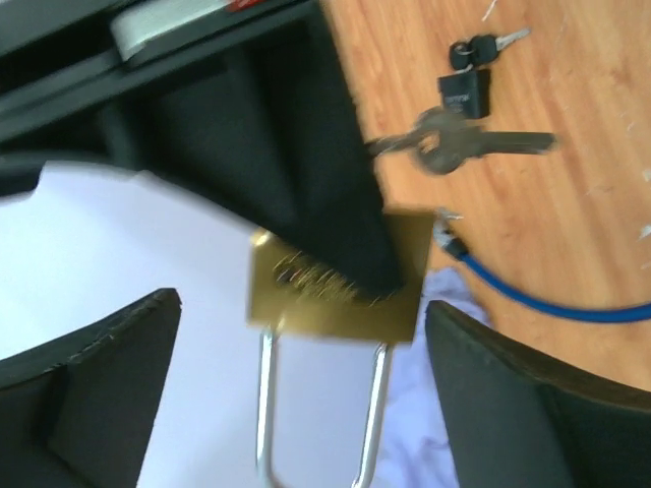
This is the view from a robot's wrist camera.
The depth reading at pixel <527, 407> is 8.2 centimeters.
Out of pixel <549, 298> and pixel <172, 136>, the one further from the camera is pixel <549, 298>.
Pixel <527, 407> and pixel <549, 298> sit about 40.6 centimeters from each other.
